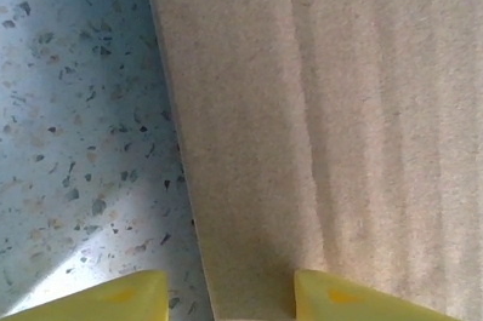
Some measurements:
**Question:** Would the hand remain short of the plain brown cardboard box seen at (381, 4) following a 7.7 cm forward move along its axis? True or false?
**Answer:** false

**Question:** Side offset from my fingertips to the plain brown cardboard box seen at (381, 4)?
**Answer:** right 3.2 cm

